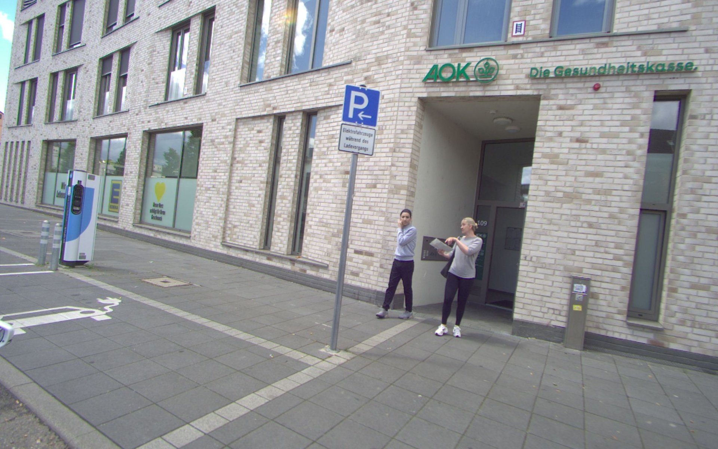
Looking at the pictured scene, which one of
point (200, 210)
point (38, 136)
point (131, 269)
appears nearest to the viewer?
point (131, 269)

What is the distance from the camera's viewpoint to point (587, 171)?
18.5ft

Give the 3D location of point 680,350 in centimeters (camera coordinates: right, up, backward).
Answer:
(443, -155, -512)

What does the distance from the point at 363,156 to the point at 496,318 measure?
4712 millimetres

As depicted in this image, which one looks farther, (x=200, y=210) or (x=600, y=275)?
(x=200, y=210)

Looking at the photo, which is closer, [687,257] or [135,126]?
[687,257]

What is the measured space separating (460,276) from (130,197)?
42.4ft

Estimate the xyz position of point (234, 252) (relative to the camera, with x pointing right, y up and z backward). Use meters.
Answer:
(-3.28, -0.45, -9.59)

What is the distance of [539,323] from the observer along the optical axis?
5.83 metres

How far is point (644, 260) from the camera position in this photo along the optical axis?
18.1ft

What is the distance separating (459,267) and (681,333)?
3151 millimetres

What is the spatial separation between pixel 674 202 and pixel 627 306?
159cm

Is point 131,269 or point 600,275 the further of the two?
point 131,269

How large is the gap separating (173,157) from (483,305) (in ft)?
66.0

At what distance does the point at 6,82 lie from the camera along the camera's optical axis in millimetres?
22273

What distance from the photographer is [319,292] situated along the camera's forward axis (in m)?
7.45

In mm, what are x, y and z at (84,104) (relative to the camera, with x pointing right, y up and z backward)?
(-12608, 5724, -16851)

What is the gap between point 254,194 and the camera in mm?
9308

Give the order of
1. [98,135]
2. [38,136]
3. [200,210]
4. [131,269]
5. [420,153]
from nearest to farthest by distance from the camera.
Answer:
[420,153] < [131,269] < [200,210] < [98,135] < [38,136]

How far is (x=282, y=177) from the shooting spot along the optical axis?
28.5 feet

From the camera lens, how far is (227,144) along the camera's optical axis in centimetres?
1003

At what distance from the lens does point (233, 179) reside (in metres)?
9.90

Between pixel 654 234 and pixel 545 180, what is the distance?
1727mm
